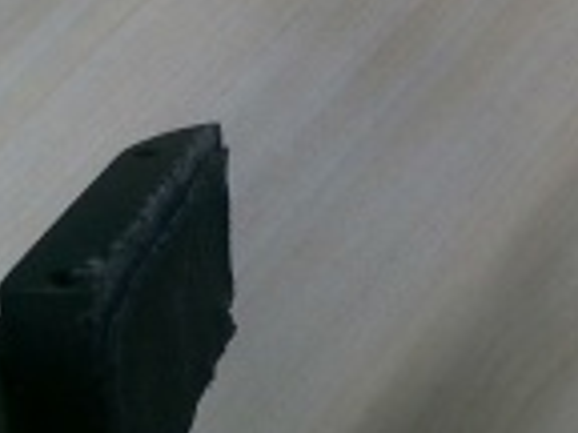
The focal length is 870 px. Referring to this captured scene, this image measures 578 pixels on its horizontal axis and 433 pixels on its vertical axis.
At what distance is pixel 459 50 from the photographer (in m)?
0.169

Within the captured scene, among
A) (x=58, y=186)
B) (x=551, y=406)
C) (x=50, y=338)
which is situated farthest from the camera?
(x=58, y=186)

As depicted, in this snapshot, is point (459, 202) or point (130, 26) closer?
point (459, 202)

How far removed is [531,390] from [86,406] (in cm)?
9.7

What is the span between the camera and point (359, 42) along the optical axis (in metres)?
0.172

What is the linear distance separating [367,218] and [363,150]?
1.3cm

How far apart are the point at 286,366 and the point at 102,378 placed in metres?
0.087

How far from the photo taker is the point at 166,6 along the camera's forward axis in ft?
0.594

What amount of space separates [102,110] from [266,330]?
5.5 cm

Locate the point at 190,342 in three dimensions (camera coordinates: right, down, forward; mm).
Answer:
(-9, 12, 92)

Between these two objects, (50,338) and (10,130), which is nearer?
(50,338)

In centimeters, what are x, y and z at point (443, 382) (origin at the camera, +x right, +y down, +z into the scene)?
(2.7, 2.9, 15.3)

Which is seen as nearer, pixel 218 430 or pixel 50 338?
pixel 50 338

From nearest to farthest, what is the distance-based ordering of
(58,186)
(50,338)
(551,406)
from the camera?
(50,338)
(551,406)
(58,186)

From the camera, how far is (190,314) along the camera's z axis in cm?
9.2

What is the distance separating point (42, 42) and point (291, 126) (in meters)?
0.055

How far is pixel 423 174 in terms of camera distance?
0.163 meters

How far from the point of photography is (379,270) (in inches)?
6.29

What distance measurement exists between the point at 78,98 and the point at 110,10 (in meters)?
0.020

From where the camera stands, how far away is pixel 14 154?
177mm

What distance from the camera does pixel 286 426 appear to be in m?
0.155

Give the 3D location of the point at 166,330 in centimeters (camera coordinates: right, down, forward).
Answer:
(-1.1, 1.0, 8.5)

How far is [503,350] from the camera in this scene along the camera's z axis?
153 mm
